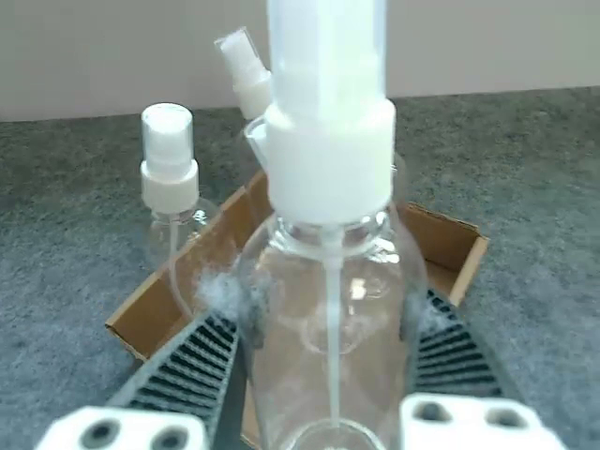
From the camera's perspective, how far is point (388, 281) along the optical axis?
8.0 centimetres

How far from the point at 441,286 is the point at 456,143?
0.453 feet

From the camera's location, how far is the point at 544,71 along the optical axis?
365 mm

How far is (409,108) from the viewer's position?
38.0 cm

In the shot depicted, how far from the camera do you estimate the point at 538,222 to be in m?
0.279

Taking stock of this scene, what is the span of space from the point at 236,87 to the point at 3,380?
0.742 feet

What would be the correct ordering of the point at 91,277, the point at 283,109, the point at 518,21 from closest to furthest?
the point at 283,109 → the point at 91,277 → the point at 518,21

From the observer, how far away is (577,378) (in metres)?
0.213

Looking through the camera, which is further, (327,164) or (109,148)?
(109,148)

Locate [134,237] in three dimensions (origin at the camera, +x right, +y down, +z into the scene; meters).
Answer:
(-0.125, 0.010, 0.322)

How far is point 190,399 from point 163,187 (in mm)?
106

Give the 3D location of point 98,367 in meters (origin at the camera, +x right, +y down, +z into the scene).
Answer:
(-0.120, 0.085, 0.255)

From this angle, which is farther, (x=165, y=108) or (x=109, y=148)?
(x=109, y=148)

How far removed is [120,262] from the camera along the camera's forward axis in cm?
30.7

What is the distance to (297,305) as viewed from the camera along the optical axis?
0.077m

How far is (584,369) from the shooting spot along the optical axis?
0.215 metres

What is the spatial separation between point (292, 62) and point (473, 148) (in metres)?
0.307
